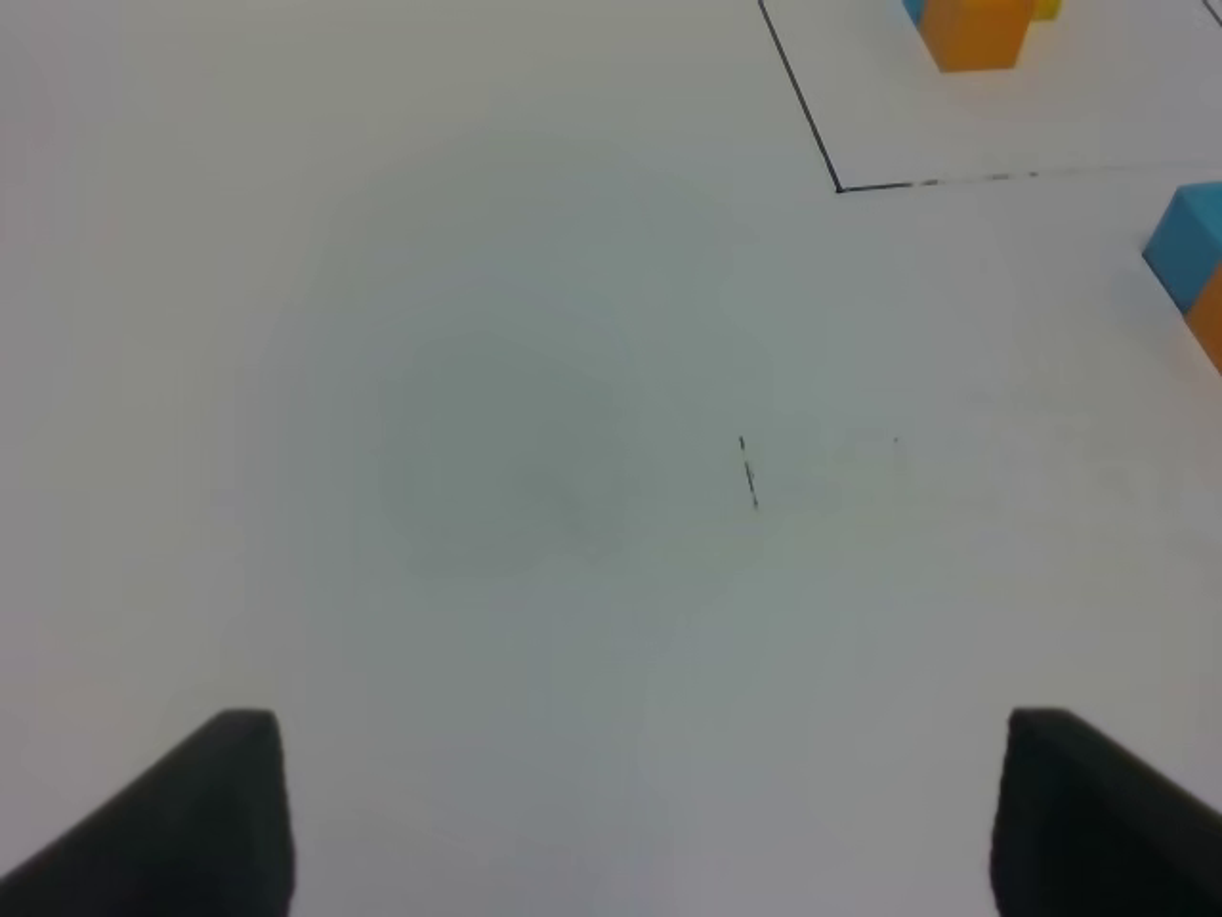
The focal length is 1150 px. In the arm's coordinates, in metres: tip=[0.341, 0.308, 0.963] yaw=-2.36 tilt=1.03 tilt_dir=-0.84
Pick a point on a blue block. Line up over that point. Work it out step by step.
Blue block: pixel (1186, 247)
Where the gripper would land: below the image
Offset right in the image ≈ 0.251 m
Offset up in the image ≈ 0.307 m
Image right, in the arm's axes = (cos(yaw), sin(yaw)) = (cos(-2.36), sin(-2.36)) = (-0.710, -0.704)
Image up, in the arm's axes = (-sin(yaw), cos(yaw)) = (0.704, -0.710)
Move = offset right · image right + offset up · image up = 0.251 · (-0.710, -0.704) + 0.307 · (0.704, -0.710) = (0.038, -0.395) m
New position = tip + move = (0.341, 0.308) + (0.038, -0.395) = (0.379, -0.087) m
Length of the move = √(0.038² + (-0.395)²) = 0.397 m
Lined up already (within 0.02 m)? 0.397 ≥ 0.02, so no
